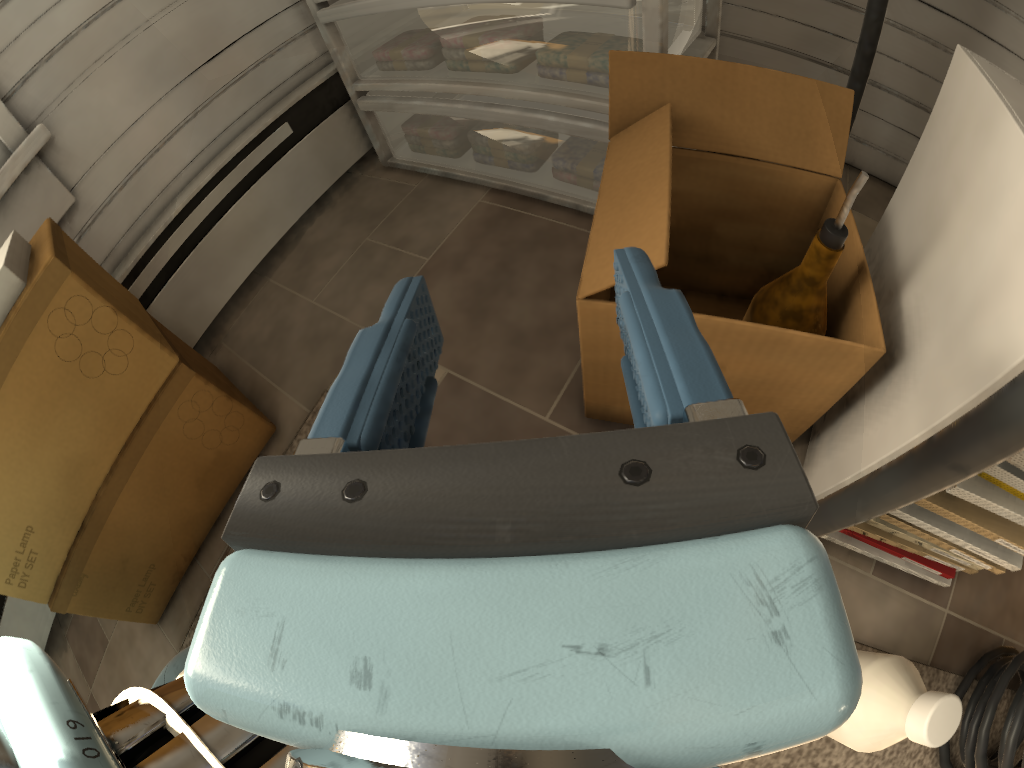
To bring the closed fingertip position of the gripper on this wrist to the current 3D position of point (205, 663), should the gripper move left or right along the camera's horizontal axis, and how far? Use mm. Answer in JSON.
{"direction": "left", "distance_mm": 48}

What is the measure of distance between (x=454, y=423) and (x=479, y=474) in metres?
0.514

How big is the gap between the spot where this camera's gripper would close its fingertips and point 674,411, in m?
0.082

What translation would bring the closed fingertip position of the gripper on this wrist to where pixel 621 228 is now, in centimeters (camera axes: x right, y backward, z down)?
(8.1, -17.6, -9.0)

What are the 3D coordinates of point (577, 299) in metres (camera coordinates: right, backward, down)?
(0.050, -0.336, -0.064)

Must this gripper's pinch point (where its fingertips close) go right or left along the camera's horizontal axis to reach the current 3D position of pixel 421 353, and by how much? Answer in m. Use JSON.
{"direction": "left", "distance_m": 0.031}

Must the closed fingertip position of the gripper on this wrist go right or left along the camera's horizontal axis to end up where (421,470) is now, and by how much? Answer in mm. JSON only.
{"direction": "left", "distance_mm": 18}

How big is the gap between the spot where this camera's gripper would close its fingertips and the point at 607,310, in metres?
0.199

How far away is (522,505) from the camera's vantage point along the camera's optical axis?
0.199 feet

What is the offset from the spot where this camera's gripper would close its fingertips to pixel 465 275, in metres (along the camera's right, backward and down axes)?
(-0.076, -0.532, -0.139)

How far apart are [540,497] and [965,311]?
338 mm

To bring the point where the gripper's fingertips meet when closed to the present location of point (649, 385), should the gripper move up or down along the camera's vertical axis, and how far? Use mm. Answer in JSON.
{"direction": "down", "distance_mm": 30}

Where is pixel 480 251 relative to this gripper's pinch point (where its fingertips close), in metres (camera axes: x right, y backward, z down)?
(-0.054, -0.550, -0.183)

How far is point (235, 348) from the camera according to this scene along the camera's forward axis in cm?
71.6

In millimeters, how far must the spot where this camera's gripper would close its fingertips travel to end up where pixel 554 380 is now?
429

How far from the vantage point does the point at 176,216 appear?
59.4 cm

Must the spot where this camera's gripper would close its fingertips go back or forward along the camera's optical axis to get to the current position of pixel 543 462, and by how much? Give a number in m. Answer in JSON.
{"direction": "back", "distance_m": 0.085}

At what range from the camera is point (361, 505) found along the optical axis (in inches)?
2.55

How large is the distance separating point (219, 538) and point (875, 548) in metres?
0.879

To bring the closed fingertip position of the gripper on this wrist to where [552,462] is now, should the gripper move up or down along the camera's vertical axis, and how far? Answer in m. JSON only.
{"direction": "down", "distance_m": 0.041}
